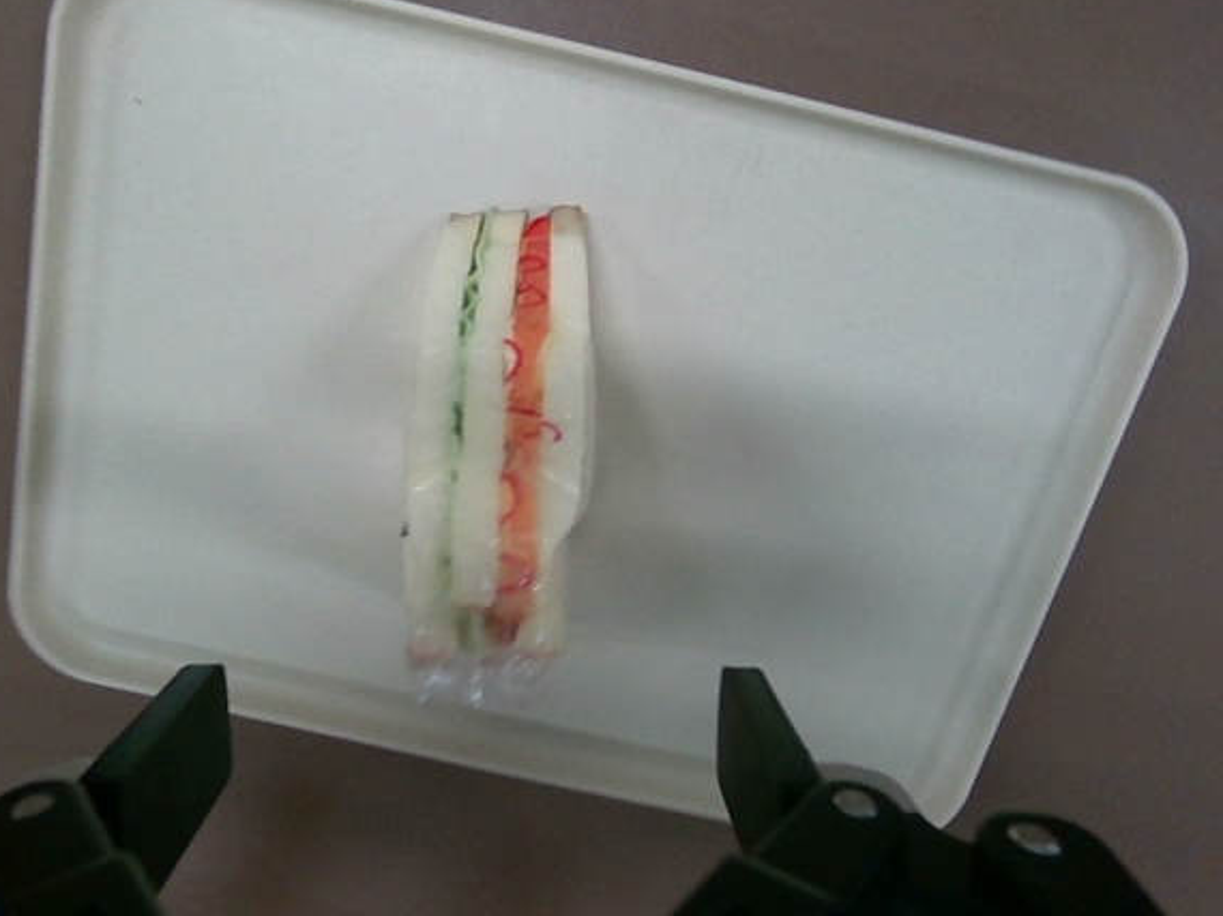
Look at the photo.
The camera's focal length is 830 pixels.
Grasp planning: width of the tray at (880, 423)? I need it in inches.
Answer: ~10.7 in.
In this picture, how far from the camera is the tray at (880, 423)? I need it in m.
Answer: ~0.296 m.
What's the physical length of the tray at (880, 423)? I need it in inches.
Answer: ~15.3 in.
